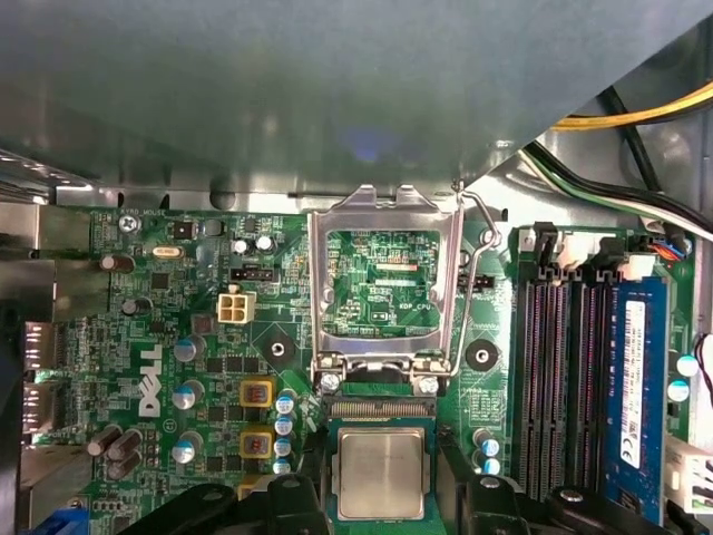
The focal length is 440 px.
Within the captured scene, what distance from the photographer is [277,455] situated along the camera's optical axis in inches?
6.19

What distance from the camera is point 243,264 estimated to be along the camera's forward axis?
0.16m

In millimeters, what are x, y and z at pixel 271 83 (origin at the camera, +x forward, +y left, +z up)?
(69, 13, 30)

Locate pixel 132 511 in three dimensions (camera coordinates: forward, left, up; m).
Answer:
(0.161, 0.083, -0.088)

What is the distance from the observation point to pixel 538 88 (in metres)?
0.07

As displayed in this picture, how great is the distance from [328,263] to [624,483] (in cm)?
12.6

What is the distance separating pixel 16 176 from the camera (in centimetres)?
14.5

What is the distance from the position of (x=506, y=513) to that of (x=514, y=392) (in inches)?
2.98

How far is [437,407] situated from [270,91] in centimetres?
12.4

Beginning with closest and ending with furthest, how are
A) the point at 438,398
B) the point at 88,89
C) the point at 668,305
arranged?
the point at 88,89, the point at 668,305, the point at 438,398

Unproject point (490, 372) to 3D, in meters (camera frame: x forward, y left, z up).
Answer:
(0.164, -0.050, -0.037)

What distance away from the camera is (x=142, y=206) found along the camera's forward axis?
0.17 metres

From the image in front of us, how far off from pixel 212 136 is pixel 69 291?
0.261 ft

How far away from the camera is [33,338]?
0.15 meters

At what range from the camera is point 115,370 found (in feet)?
0.53

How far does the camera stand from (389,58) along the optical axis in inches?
2.33

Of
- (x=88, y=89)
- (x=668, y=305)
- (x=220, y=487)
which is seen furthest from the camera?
(x=668, y=305)

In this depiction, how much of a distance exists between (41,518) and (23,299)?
67 millimetres

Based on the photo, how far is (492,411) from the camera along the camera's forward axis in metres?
0.16

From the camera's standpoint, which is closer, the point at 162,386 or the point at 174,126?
the point at 174,126

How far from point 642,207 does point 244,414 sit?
164 millimetres

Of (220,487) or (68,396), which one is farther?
(68,396)
